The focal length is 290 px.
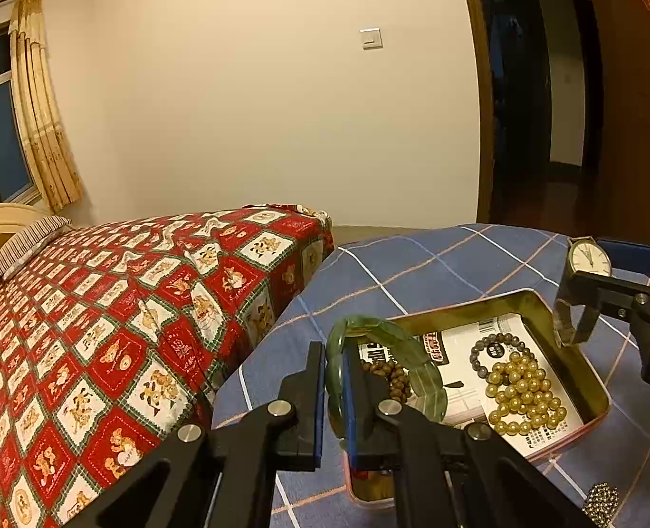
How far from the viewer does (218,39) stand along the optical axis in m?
1.124

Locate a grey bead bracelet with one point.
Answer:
[498,351]

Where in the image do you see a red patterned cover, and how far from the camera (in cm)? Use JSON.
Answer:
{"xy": [90, 327], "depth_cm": 36.5}

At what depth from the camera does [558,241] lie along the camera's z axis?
338 millimetres

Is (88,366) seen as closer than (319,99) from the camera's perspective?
Yes

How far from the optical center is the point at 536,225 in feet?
5.190

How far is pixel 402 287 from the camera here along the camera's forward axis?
1.101 feet

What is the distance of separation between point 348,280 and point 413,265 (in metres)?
0.087

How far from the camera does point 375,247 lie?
408mm

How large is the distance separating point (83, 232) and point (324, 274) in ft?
4.524

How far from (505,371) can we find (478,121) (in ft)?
3.991

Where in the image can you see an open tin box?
(588,375)

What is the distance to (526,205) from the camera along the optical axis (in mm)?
1859

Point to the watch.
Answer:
(589, 258)

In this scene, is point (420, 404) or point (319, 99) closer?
point (420, 404)

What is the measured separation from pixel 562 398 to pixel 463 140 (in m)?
1.233

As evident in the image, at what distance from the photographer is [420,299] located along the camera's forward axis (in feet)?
1.040

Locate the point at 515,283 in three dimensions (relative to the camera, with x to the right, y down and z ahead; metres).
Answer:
(0.232, 0.023, 0.301)

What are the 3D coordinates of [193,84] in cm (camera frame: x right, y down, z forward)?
(-75.4, -103.1, 131.5)

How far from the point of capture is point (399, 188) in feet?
4.463

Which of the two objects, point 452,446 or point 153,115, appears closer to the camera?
point 452,446

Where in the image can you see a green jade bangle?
[384,341]
